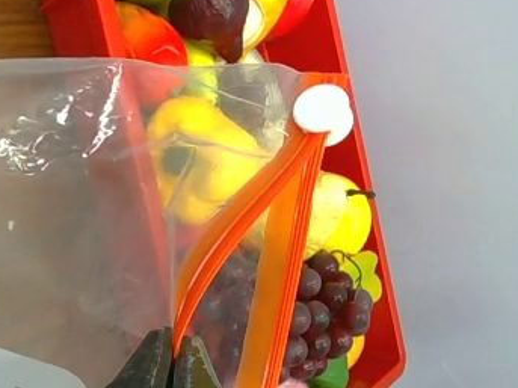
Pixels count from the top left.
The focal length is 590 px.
Prompt: Point to an orange zipper, then give the depth in cm.
Response: (275, 266), 16.1cm

